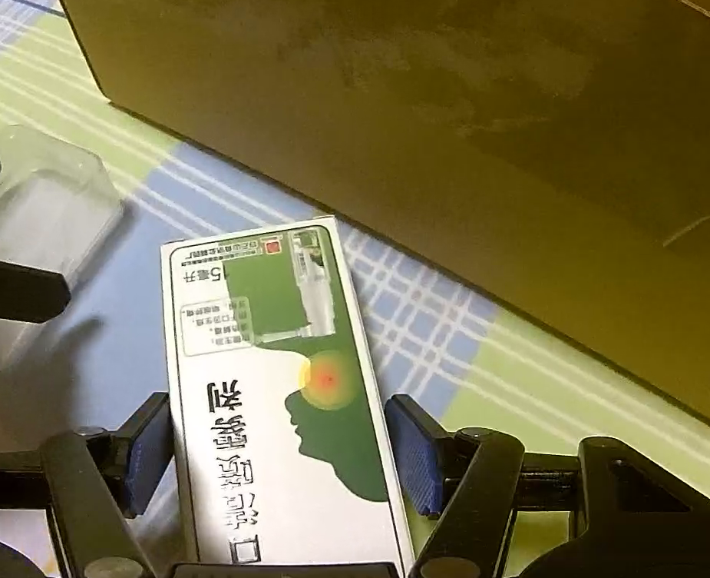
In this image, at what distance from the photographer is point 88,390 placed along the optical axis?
0.175 m

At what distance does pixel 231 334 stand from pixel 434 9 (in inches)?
3.43

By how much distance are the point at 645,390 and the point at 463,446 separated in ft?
0.374

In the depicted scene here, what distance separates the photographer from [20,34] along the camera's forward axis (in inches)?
10.31

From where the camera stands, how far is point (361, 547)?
0.116 m

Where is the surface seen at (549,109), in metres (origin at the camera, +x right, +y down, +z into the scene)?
(0.042, -0.037, 0.113)

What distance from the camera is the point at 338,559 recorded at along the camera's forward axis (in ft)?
0.375

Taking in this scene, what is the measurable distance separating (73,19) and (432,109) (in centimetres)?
15.0

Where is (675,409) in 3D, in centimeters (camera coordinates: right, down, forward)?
(11.4, 4.2, 17.8)

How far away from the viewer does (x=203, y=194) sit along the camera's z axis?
21.4cm

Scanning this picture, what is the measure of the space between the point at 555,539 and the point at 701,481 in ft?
0.214

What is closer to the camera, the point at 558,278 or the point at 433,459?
the point at 433,459

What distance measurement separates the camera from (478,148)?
136 mm

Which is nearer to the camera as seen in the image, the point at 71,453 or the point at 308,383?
the point at 71,453

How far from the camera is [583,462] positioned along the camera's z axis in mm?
86

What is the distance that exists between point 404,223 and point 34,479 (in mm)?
135

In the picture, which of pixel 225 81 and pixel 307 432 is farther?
pixel 225 81

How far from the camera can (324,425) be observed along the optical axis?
128 millimetres

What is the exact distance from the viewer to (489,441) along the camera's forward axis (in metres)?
0.097

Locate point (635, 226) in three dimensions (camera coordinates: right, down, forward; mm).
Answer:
(68, -14, 126)

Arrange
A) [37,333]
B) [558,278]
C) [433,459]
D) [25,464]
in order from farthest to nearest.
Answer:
1. [37,333]
2. [558,278]
3. [433,459]
4. [25,464]

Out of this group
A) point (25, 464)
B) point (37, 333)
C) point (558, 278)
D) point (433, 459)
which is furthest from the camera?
point (37, 333)

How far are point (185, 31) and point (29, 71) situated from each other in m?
0.149
